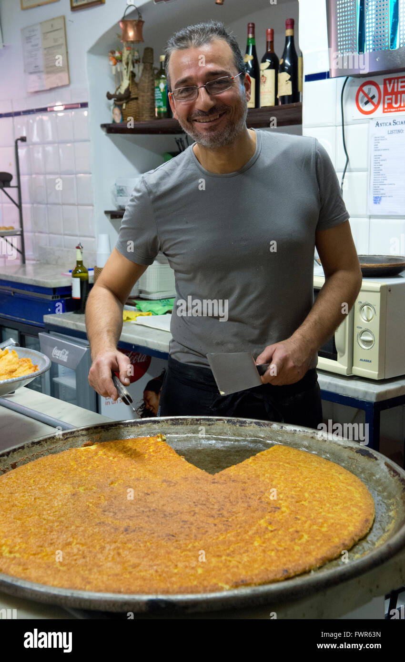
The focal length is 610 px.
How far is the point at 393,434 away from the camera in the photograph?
280 cm

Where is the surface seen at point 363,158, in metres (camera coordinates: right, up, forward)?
(0.68, 0.72, 2.57)

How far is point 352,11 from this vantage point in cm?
236

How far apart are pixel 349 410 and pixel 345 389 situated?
955 millimetres

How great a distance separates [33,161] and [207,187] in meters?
3.39

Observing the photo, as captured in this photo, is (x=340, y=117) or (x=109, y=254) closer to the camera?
(x=340, y=117)

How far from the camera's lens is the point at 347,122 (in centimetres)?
259

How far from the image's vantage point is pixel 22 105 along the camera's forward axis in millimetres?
4543

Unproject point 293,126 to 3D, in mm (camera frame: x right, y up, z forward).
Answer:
(499, 1122, 3377)

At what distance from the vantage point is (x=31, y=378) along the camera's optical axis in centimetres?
136

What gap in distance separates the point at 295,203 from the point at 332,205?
0.10 m

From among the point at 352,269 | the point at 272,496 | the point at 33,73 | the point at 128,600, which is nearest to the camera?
the point at 128,600

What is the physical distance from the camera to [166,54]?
1513 millimetres

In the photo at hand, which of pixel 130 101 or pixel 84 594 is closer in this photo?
pixel 84 594

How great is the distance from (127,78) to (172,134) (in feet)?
1.87

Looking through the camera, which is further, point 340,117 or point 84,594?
point 340,117

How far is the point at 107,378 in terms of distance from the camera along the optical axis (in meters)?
1.24

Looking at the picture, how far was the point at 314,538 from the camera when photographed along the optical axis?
35.9 inches

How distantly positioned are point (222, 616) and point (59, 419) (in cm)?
88

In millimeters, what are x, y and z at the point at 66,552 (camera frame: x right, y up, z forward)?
(-194, -318, 881)

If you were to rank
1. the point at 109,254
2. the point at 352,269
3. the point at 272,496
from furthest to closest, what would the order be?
the point at 109,254 → the point at 352,269 → the point at 272,496

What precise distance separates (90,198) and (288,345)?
3030mm

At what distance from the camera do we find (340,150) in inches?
104
